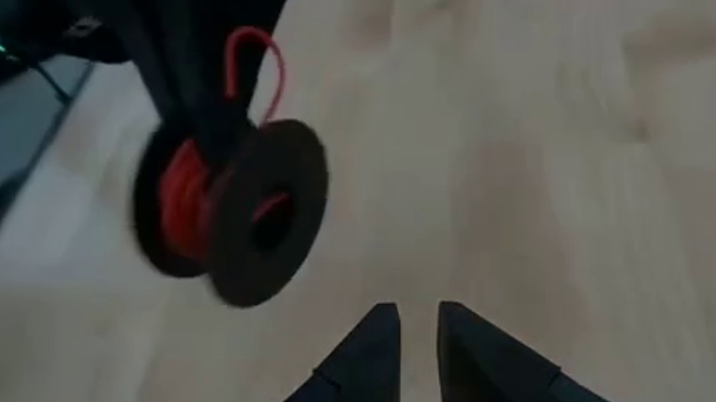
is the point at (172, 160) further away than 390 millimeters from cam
no
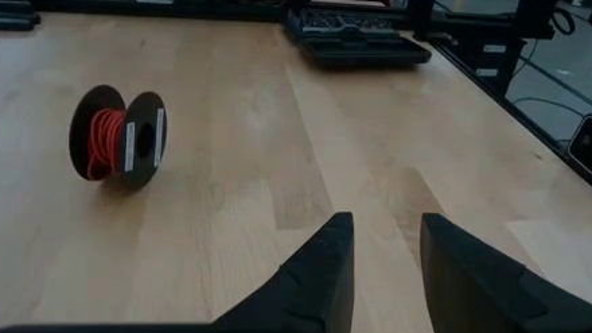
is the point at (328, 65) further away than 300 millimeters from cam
yes
